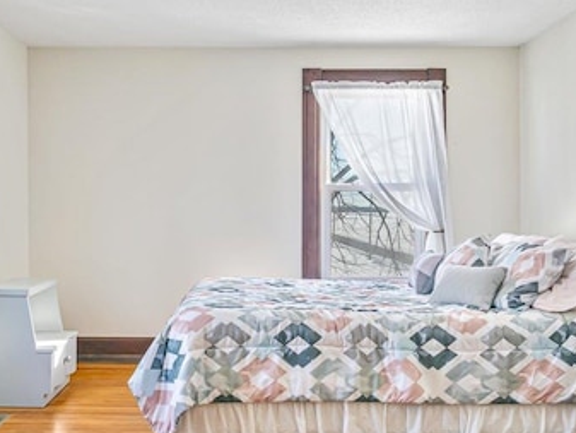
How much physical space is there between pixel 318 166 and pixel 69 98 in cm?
202

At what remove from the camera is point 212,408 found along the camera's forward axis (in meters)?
2.86

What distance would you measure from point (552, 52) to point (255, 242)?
2513 mm

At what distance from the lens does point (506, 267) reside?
11.0ft

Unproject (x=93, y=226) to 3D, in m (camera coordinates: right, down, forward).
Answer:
(-1.53, 0.08, 4.79)

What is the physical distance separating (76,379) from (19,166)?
5.36 ft

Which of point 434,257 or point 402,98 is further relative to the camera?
point 402,98

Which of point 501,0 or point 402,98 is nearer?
point 501,0

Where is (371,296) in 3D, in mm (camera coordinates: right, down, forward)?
(483, 469, 3647)

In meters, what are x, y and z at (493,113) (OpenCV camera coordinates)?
(1.59, -0.80, 4.94)

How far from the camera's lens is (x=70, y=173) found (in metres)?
4.78

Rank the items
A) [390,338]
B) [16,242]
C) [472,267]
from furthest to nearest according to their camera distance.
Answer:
[16,242] → [472,267] → [390,338]

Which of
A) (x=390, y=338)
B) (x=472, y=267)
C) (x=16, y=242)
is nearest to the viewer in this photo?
(x=390, y=338)

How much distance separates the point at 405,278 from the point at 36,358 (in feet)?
8.85

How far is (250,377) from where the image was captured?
112 inches

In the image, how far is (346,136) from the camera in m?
4.76

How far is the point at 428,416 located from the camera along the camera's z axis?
289 centimetres

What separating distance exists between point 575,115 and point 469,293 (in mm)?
1595

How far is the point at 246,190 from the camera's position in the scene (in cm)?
485

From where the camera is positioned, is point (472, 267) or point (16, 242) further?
point (16, 242)

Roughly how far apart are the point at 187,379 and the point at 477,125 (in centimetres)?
322

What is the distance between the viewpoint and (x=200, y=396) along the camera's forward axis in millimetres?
2804

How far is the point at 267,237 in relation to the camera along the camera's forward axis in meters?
4.85
